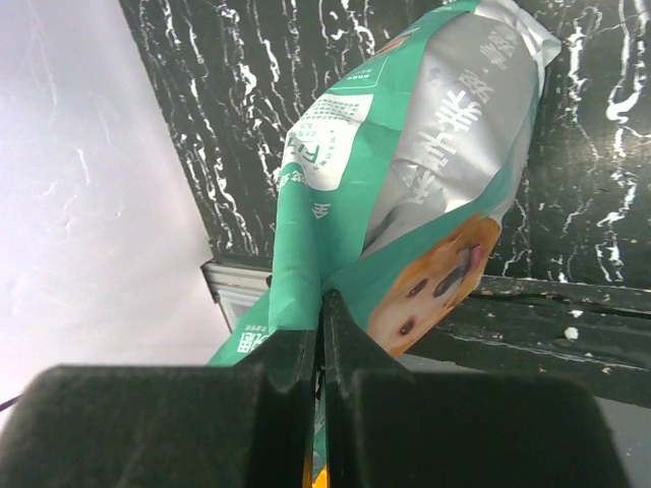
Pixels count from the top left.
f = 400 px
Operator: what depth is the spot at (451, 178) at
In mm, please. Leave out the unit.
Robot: 198
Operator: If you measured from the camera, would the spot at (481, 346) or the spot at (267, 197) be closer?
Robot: spot at (481, 346)
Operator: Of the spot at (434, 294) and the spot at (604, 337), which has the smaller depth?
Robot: spot at (434, 294)
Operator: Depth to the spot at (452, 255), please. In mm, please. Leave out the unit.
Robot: 217
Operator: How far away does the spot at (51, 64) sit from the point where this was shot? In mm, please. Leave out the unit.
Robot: 617
